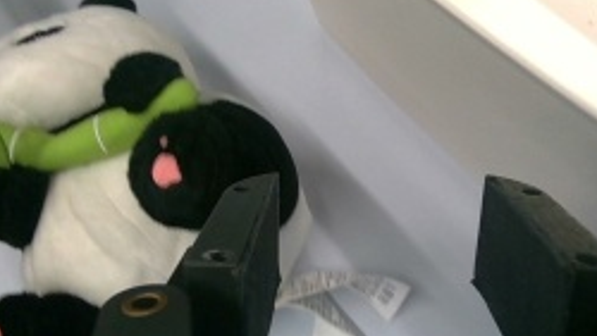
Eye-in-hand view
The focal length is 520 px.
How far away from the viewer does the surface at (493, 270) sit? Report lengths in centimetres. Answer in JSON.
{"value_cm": 9.4}
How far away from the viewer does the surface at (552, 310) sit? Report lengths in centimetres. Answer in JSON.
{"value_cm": 7.2}
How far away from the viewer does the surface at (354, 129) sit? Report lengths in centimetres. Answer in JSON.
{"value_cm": 32.8}
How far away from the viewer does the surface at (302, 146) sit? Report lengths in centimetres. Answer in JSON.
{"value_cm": 33.3}
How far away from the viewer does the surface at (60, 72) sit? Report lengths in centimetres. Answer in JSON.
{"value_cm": 25.9}
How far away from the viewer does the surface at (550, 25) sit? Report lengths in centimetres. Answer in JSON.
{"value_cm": 31.9}
